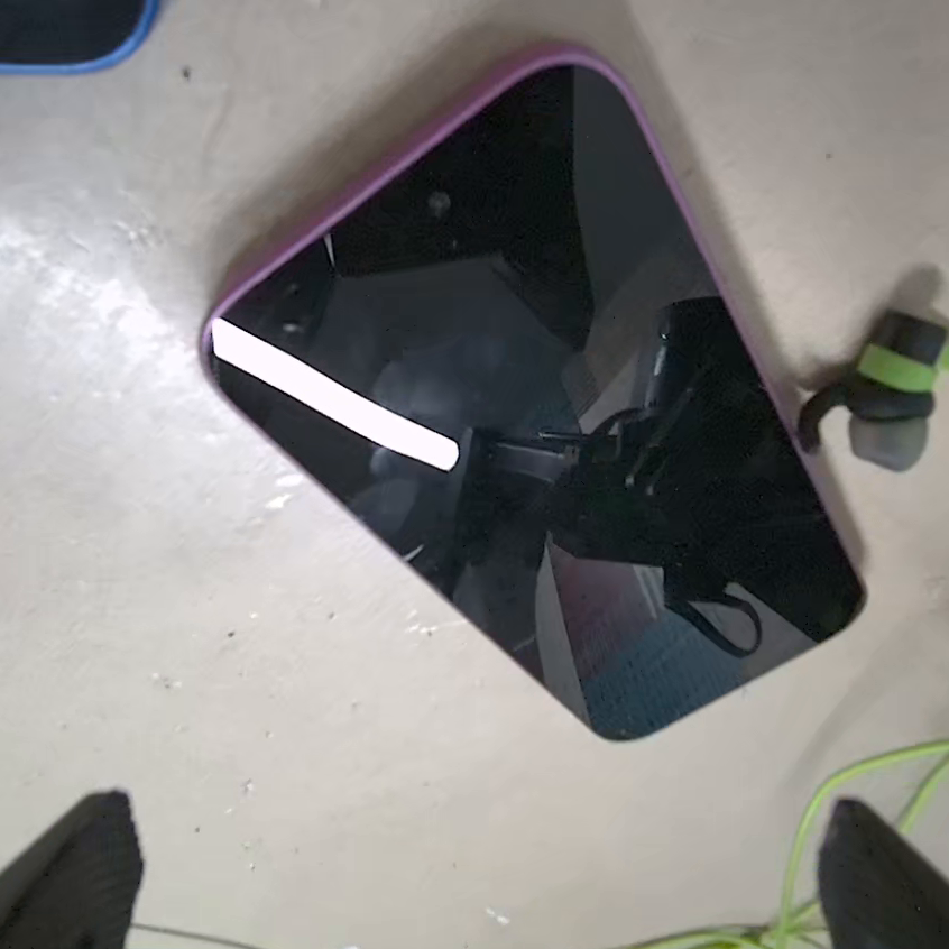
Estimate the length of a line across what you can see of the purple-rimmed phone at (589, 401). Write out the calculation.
Real span ≈ 7.6 cm
Edges: (410, 569), (725, 275)
Span in the image = sqrt((725 - 410)^2 + (569 - 275)^2) = 431 px
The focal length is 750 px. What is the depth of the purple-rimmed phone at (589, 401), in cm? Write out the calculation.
Depth = focal length * real span / span in the image = 750 * 7.6 / 431 = 13.2 cm
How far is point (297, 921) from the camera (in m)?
0.219
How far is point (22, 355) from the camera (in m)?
0.114
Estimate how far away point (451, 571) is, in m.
0.149
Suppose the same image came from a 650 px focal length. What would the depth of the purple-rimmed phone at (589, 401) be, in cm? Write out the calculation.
Depth = focal length * real span / span in the image = 650 * 7.6 / 431 = 11.5 cm
